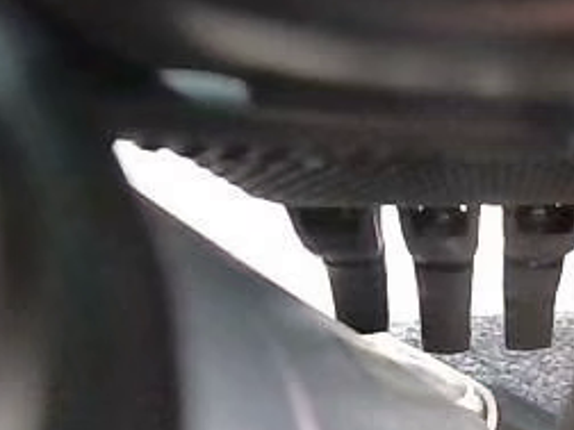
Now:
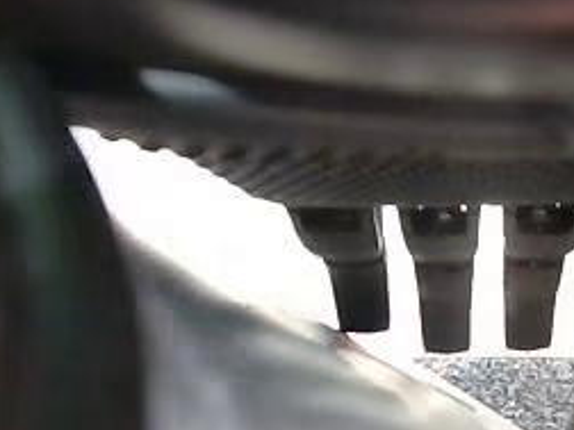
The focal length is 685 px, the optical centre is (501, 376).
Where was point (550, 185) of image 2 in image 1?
on the gripper
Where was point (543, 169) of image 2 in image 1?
on the gripper
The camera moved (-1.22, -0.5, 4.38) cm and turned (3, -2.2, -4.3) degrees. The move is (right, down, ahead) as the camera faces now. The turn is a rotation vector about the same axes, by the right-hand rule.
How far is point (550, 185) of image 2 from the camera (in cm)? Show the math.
Match in image 1: it moves with the camera, so can't triangulate
Depth: about 7.8 cm
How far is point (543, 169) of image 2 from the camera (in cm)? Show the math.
Match in image 1: it moves with the camera, so can't triangulate
Depth: about 7.4 cm
